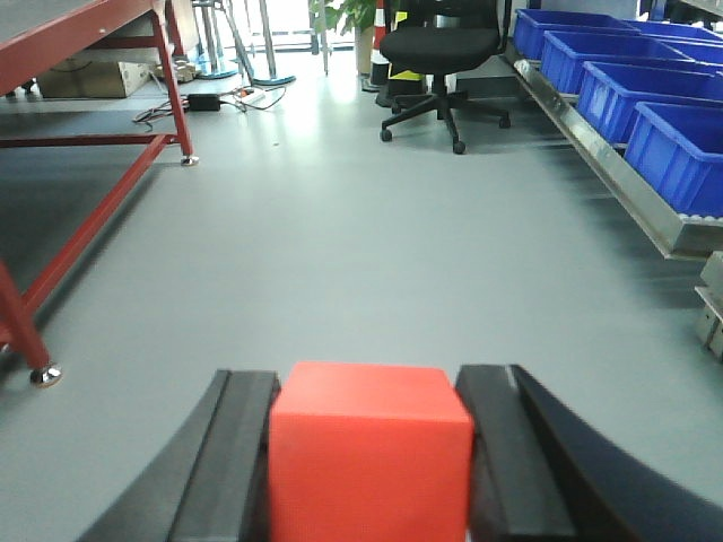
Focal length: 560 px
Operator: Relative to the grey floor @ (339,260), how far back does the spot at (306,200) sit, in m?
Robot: around 0.37 m
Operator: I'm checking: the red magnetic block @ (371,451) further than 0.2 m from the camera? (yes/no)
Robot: no
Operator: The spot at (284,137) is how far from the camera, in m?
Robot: around 2.83 m
